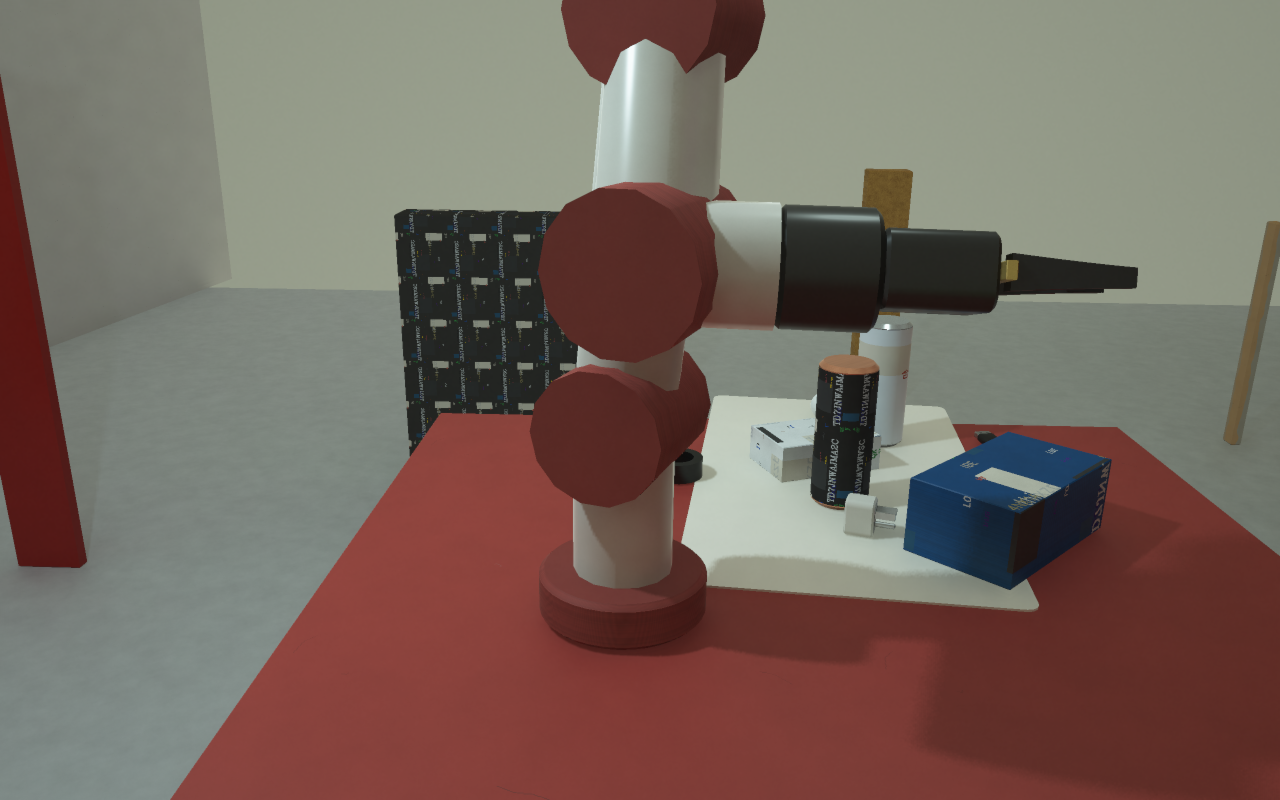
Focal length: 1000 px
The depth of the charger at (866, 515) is 841 millimetres.
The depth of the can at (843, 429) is 876 millimetres.
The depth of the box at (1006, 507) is 753 millimetres.
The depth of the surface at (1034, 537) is 773 millimetres.
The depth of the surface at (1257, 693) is 642 millimetres.
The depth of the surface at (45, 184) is 4230 millimetres.
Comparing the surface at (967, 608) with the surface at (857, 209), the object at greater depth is the surface at (967, 608).
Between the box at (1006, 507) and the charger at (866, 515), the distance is 124 millimetres.
